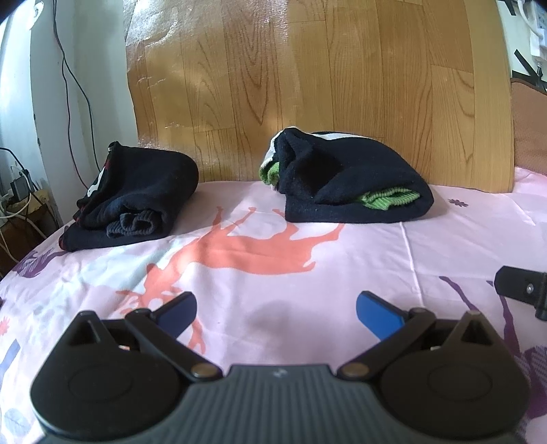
Input: Does the wood panel at (308,85) appear deeper in the image than the surface at (341,332)?
a: No b: Yes
Output: b: Yes
Input: Can you measure the surface at (406,169) to the wood panel at (308,85)?
a: 23.4 centimeters b: 5.2 centimeters c: 11.0 centimeters
Output: a: 23.4 centimeters
Input: What is the depth value of the surface at (406,169)?
a: 69.2 centimeters b: 43.7 centimeters c: 17.4 centimeters d: 27.5 centimeters
Output: d: 27.5 centimeters
Input: Ranking the surface at (214,85) and the surface at (451,274) by distance from the camera, which comes out farther?
a: the surface at (451,274) b: the surface at (214,85)
Output: b: the surface at (214,85)
Input: Please estimate how far the surface at (341,332) lies from the surface at (61,224).
a: 41.5 centimeters b: 17.6 centimeters c: 63.7 centimeters d: 27.0 centimeters
Output: c: 63.7 centimeters
Input: Guess how far the surface at (304,244) is from the lens.
a: 24.5 centimeters b: 89.8 centimeters c: 46.9 centimeters d: 12.8 centimeters
Output: a: 24.5 centimeters
Input: How far away does the surface at (61,224) sit from the point where this was shot?
a: 21.0 centimeters b: 44.1 centimeters
Output: b: 44.1 centimeters
Input: What's the distance to the surface at (396,367) from the camera position?
a: 9.2 centimeters b: 5.9 centimeters
Output: b: 5.9 centimeters
